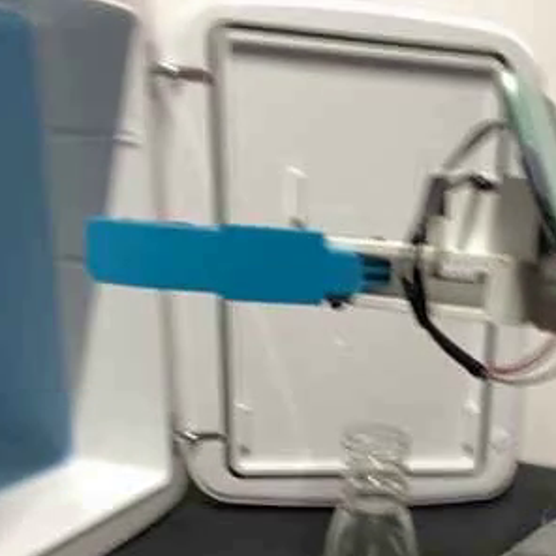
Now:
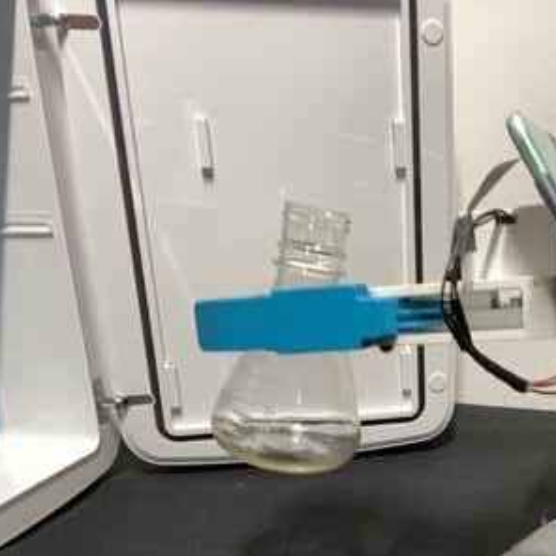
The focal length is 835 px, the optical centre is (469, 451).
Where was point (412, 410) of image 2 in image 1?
[473, 466]
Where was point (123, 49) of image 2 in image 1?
[230, 103]
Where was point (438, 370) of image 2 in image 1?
[501, 429]
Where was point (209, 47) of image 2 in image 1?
[312, 106]
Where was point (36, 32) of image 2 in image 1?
[148, 81]
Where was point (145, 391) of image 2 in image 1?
[218, 429]
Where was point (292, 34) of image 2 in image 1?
[392, 99]
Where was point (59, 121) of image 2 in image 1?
[162, 166]
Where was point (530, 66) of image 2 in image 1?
out of view
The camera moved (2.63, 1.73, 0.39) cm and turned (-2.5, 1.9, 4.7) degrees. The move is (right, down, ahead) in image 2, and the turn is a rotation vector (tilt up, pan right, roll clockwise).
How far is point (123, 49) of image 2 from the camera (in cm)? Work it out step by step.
Match in image 1: (230, 103)
Lens distortion: too large to triangulate
Estimated depth ≈ 58.6 cm
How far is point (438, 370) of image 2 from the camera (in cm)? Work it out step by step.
Match in image 1: (501, 429)
Lens distortion: small
Corrected for the turn = (501, 429) rotated by (2.5, -1.9, -4.7) degrees = (470, 391)
Disparity in x = 470 − 438 = 32 px
Pixels from centre = 470 − 469 = 1 px
Depth = (focal length × move right − pixels from centre × move ahead) / disparity = (835 × 2.63 − 1 × 0.39) / 32 = (2196.05 − 0.39) / 32 = 2195.66 / 32 = 68.6 cm
